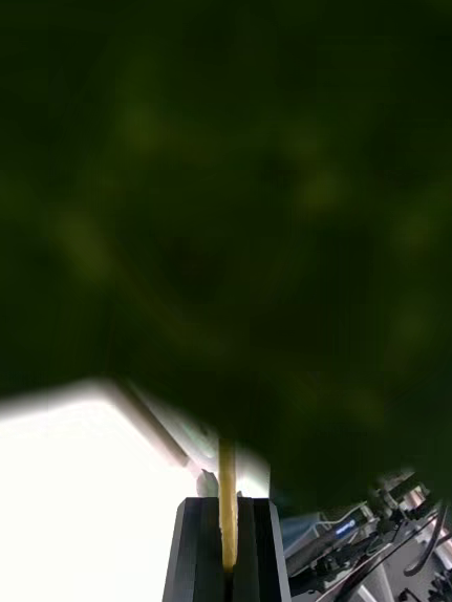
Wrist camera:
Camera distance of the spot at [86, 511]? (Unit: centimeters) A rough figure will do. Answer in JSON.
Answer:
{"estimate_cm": 37}
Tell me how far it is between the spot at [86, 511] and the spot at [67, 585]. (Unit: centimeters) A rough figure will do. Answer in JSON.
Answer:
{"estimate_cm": 7}
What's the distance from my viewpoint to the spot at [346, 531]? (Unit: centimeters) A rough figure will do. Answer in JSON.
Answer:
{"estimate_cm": 106}
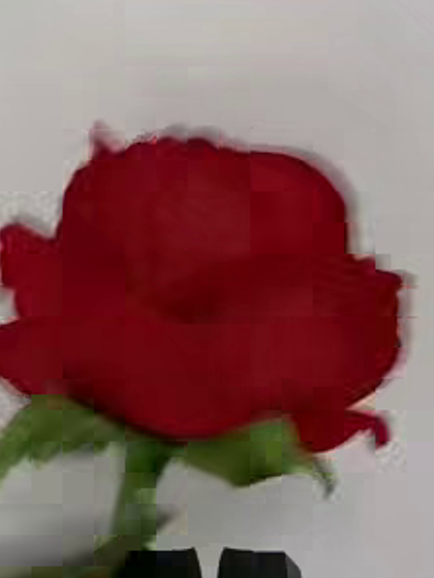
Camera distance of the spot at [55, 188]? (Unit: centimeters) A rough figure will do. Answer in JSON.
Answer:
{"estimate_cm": 22}
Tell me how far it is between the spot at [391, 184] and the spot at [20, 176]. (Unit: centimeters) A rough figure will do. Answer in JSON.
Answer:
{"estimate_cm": 12}
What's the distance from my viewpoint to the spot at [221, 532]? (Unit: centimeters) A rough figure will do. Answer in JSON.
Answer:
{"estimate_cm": 24}
